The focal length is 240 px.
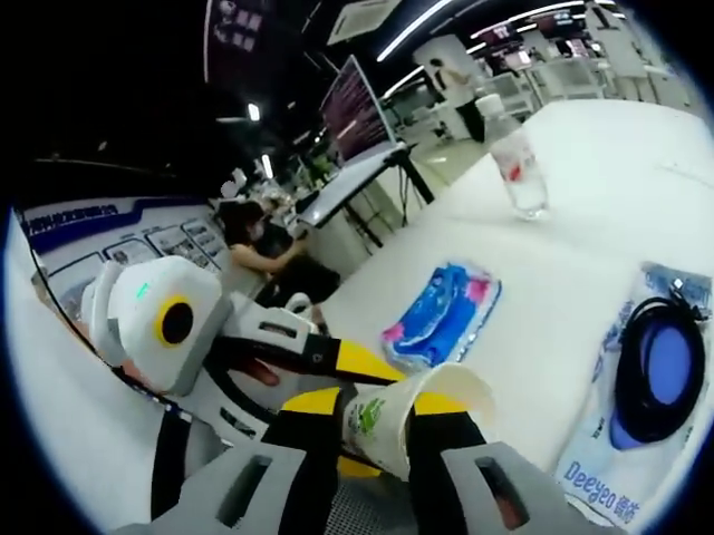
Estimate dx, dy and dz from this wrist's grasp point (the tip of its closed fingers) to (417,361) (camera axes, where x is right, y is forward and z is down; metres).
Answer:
(0.039, 0.098, 0.027)

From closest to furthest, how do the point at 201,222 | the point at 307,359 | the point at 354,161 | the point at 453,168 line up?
the point at 307,359 < the point at 354,161 < the point at 453,168 < the point at 201,222

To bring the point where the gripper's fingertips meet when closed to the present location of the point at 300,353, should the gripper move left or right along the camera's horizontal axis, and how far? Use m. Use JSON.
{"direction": "left", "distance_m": 0.052}

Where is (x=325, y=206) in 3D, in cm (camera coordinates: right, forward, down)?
(-9.0, 48.7, -15.7)

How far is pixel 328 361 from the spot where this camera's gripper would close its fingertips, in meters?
0.04

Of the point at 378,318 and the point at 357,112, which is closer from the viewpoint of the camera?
the point at 378,318

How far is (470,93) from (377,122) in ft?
10.17

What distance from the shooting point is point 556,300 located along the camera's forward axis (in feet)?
0.59

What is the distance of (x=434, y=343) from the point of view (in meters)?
0.23

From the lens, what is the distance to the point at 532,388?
0.14 m

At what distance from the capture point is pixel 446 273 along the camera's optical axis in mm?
264

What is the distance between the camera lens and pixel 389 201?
1.80 meters

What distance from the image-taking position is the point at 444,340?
9.22 inches

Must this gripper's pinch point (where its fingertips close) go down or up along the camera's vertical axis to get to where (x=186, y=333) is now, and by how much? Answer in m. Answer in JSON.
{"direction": "up", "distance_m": 0.028}

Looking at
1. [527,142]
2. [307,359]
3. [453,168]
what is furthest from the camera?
[453,168]

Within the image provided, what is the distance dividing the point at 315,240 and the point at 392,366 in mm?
1294

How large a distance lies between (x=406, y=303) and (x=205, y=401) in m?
0.27

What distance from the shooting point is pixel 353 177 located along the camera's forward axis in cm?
53.0

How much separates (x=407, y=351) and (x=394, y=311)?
104mm

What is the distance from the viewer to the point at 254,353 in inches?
5.72

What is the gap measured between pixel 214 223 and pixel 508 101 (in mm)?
4664

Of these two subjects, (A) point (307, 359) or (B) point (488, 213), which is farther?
(B) point (488, 213)

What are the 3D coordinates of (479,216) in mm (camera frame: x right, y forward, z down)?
(188, 358, -106)

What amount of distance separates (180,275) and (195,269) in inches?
0.56

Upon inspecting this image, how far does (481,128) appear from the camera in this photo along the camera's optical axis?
2577mm

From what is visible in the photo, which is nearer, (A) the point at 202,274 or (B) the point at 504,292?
(A) the point at 202,274

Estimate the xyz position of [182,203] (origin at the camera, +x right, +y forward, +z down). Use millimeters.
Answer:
(-3065, 2893, -1271)
